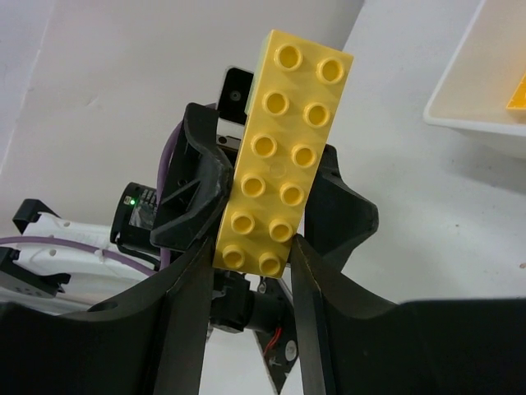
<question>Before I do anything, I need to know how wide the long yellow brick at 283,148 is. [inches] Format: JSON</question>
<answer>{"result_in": 1.3}</answer>
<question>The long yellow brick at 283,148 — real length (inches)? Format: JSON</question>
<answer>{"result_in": 3.7}</answer>
